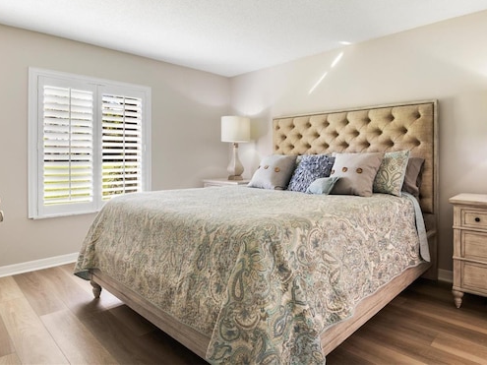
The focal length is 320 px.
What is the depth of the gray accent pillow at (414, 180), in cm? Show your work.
Endpoints: (419, 157), (414, 196)
Real span: about 34.3 cm
Apparent span = sqrt((419 - 414)^2 + (196 - 157)^2) = 39 px
Distance from the camera = focal length * real span / apparent span = 320 * 34.3 / 39 = 281.4 cm
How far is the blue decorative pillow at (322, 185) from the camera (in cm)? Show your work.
Endpoints: (306, 192), (338, 177)
Real span: about 28.9 cm
Apparent span = sqrt((338 - 306)^2 + (192 - 177)^2) = 35 px
Distance from the camera = focal length * real span / apparent span = 320 * 28.9 / 35 = 264.2 cm
